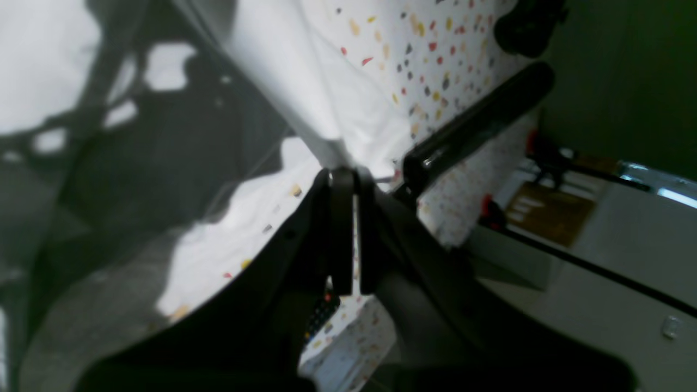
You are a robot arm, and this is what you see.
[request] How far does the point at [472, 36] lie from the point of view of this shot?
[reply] Approximately 0.361 m
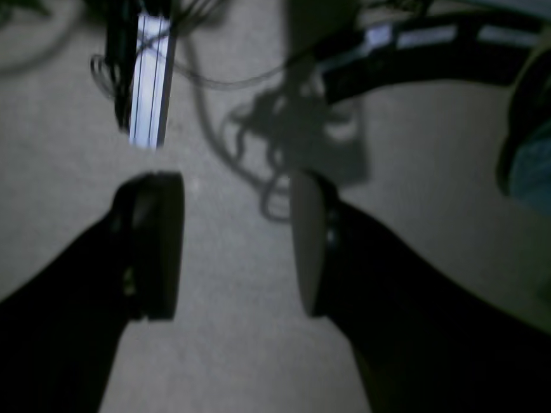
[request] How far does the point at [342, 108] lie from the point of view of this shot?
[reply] Approximately 0.681 m
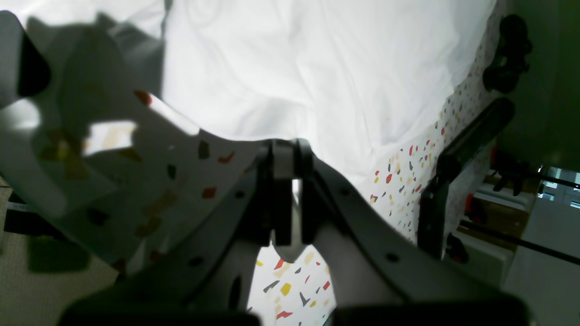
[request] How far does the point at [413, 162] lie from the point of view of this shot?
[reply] Approximately 0.358 m
